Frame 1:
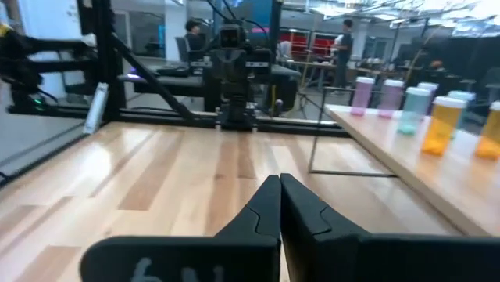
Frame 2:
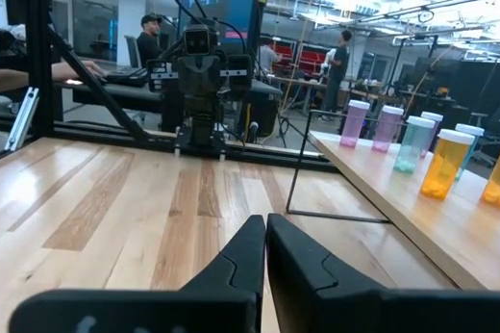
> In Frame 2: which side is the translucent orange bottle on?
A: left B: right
B: right
